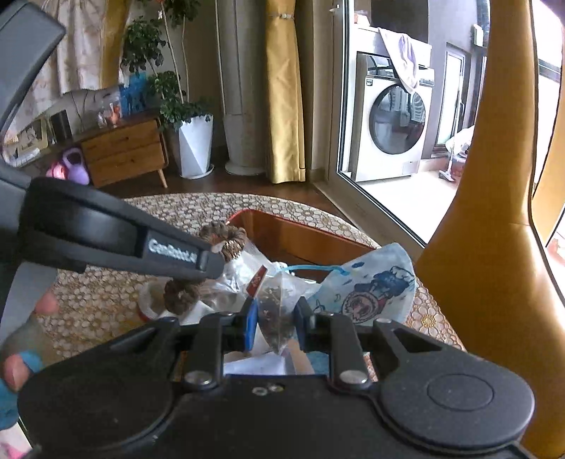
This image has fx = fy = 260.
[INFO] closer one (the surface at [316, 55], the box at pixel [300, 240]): The box at pixel [300, 240]
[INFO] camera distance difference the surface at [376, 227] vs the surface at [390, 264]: 94.7 centimetres
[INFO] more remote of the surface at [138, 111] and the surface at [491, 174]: The surface at [138, 111]
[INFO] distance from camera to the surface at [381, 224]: 108.2 centimetres
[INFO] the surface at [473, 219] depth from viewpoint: 41.4 centimetres
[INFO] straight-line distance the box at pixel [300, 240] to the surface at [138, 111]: 165.7 centimetres
